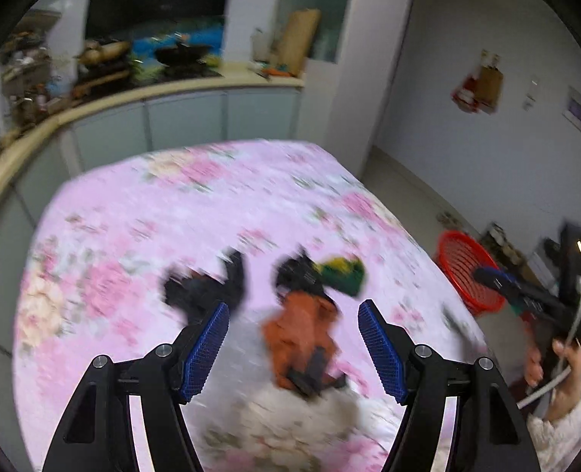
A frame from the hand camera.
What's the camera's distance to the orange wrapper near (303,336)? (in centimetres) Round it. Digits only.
15

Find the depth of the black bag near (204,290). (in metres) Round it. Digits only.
0.18

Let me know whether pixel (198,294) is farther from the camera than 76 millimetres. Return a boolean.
true

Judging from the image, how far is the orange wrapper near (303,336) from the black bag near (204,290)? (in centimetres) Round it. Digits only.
9

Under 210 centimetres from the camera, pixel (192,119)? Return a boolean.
true

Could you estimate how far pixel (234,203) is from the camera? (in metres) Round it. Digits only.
0.36

